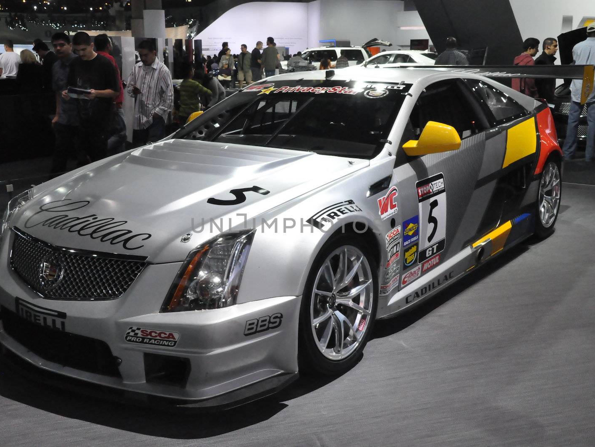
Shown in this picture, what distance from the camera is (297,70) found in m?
18.0

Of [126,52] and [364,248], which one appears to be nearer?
[364,248]

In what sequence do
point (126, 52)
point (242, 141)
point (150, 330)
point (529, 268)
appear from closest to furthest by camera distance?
point (150, 330) → point (242, 141) → point (529, 268) → point (126, 52)

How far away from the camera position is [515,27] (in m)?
13.8

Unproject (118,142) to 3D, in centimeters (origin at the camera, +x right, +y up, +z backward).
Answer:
(-186, 84, -642)

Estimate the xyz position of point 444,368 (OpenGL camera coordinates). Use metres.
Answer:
(0.67, -0.66, -2.85)

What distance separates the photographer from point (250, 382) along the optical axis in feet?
7.57

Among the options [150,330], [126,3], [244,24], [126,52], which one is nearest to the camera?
[150,330]

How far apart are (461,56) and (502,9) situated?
15.6 feet

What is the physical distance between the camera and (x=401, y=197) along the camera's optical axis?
9.80 feet

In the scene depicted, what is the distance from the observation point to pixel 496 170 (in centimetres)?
380

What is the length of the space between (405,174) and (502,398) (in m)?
1.11

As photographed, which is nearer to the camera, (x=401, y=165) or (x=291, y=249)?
(x=291, y=249)

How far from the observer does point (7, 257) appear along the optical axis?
8.64 ft

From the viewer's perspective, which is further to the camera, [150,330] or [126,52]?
[126,52]

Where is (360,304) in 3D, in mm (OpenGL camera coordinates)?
(291, -371, -2855)

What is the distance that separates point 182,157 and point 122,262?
1.01 metres

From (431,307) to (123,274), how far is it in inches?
75.9

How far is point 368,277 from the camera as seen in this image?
284 centimetres

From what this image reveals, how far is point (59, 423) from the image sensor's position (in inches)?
92.9

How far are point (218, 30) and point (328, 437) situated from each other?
22.6 meters

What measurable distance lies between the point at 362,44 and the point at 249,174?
22.2 metres

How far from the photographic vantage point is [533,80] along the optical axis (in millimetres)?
8292
